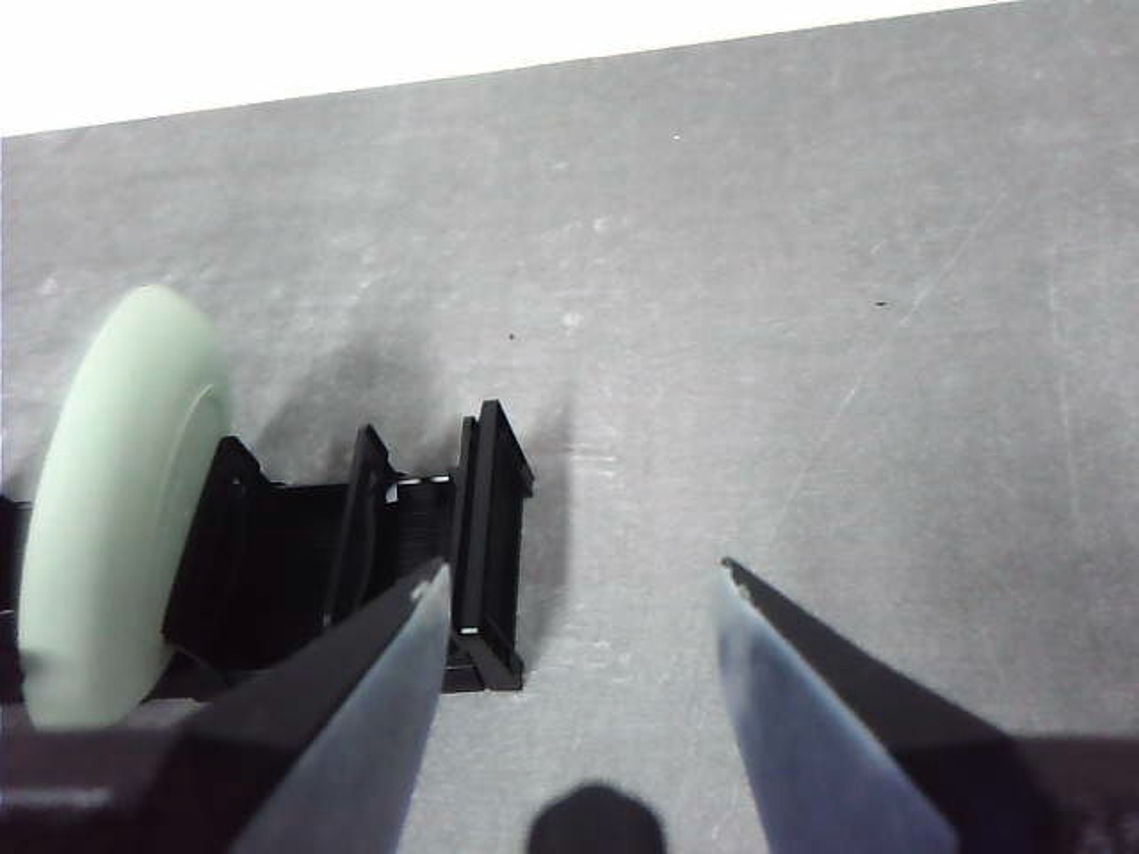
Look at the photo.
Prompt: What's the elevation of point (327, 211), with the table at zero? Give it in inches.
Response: 0.0in.

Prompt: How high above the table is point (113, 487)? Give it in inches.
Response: 6.7in.

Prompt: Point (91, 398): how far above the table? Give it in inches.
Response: 7.5in.

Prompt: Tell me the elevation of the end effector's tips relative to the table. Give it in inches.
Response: 10.3in.

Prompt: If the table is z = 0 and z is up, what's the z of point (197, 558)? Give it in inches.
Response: 2.9in.

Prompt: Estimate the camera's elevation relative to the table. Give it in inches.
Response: 15.2in.

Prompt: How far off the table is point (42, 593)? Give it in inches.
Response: 6.5in.

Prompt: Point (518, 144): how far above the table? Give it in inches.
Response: 0.0in.

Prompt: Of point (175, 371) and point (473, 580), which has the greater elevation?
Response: Point (175, 371).

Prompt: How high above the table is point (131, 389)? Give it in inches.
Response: 7.2in.

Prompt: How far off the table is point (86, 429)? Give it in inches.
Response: 7.4in.

